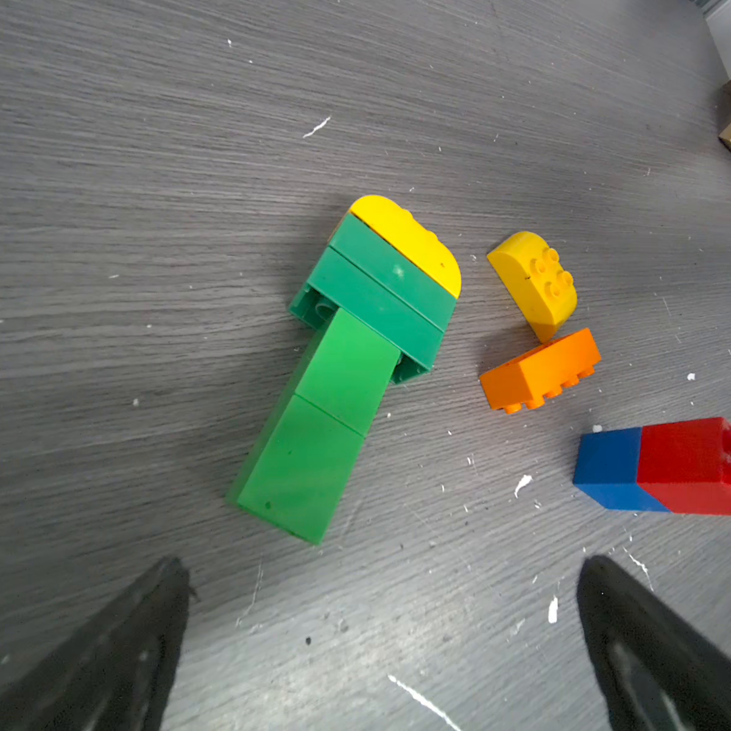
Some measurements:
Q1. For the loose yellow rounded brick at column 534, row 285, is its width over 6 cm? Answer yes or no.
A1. no

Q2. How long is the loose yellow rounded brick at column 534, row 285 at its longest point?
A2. about 5.8 cm

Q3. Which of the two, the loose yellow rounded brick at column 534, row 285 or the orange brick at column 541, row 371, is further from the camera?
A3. the loose yellow rounded brick

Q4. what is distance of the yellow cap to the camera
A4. about 18.4 cm

